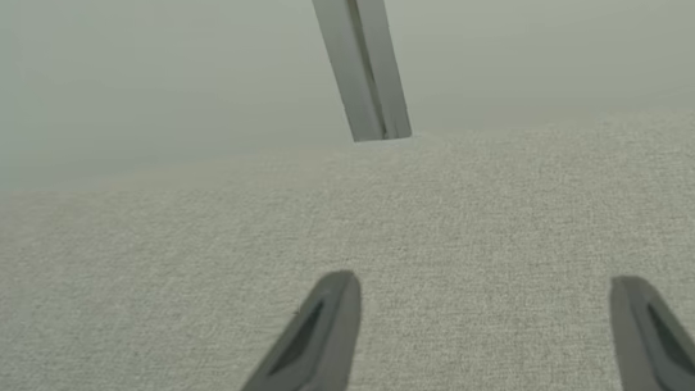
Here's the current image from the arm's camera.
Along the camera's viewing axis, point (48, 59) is 0.859 m out.
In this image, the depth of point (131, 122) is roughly 0.879 m.
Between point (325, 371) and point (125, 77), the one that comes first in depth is point (325, 371).
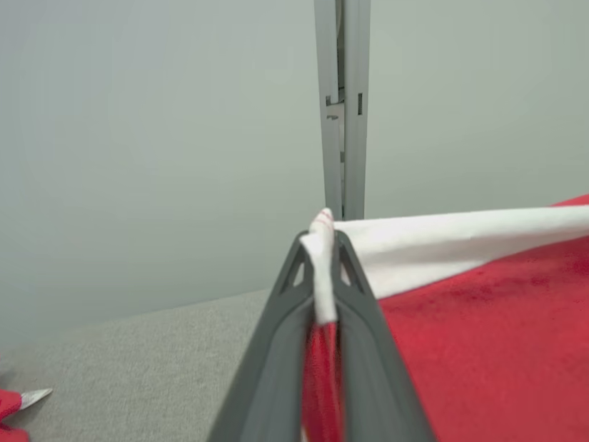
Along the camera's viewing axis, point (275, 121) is 0.542 m out.
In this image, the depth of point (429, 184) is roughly 0.663 m.
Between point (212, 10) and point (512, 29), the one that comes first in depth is point (212, 10).
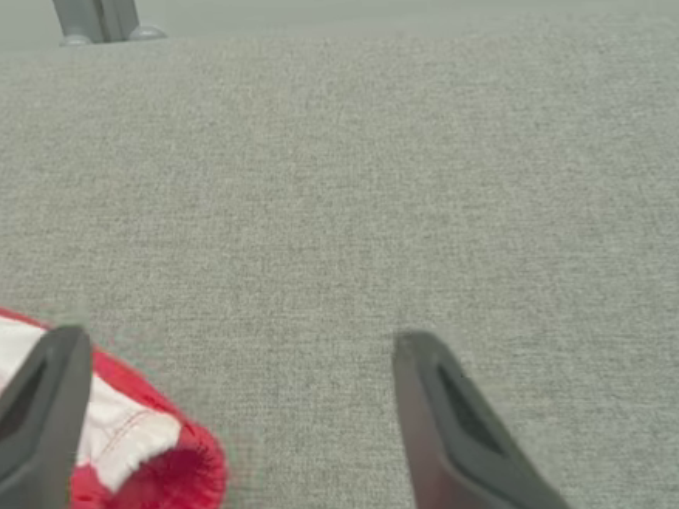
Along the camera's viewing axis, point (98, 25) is 0.716 m out.
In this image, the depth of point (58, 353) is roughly 0.094 m.
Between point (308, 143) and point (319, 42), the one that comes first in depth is point (308, 143).
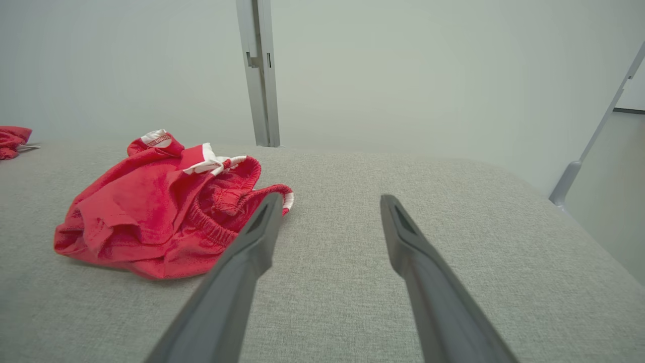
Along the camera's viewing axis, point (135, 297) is 0.201 m out.
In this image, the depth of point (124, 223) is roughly 0.187 m.
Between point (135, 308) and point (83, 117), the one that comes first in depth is point (135, 308).
